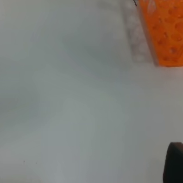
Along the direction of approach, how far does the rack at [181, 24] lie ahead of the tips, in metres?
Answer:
0.36 metres
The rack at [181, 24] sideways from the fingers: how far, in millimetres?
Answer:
175 millimetres right
